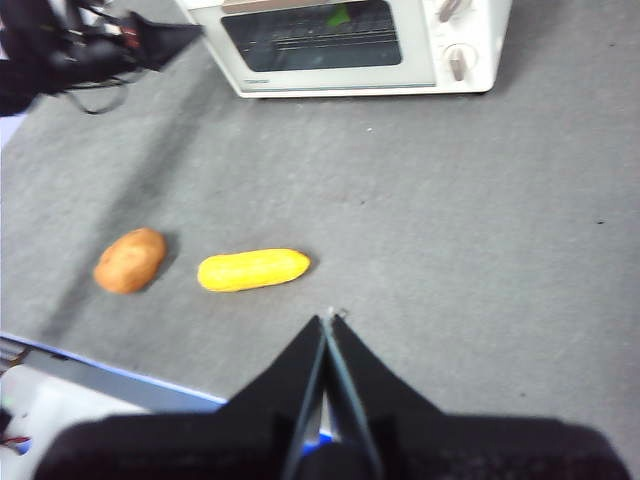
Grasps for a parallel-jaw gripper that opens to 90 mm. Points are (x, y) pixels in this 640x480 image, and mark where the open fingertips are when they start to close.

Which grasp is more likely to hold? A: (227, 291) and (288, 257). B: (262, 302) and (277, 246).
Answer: B

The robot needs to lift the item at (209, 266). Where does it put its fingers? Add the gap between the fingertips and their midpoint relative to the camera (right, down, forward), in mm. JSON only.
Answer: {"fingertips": [[252, 305], [261, 247]], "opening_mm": 75, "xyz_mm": [-84, 43, 529]}

